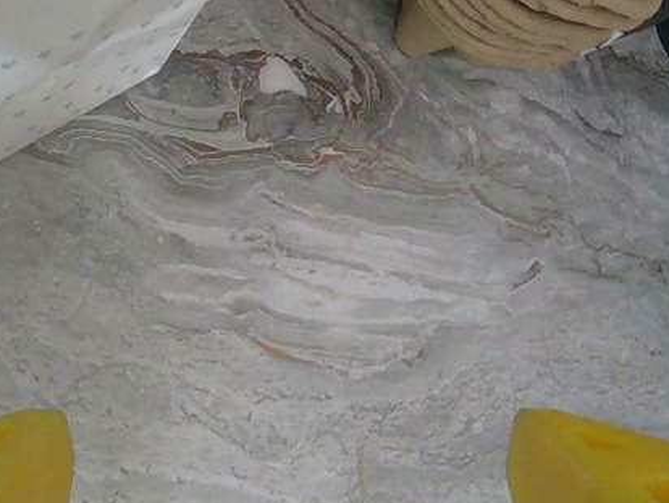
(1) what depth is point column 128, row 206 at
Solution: 21.3 centimeters.
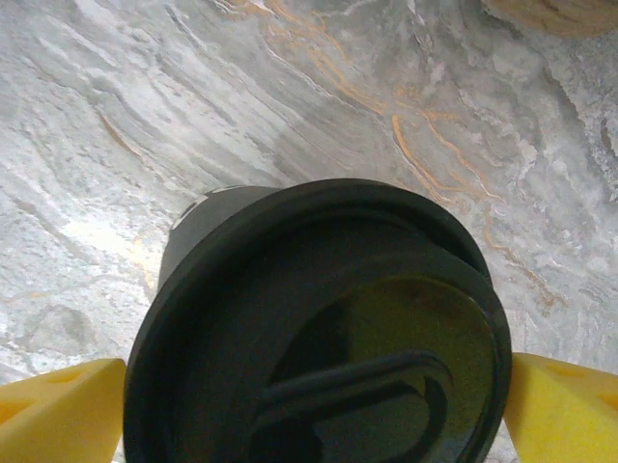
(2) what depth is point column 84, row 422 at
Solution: 7.7 centimeters.
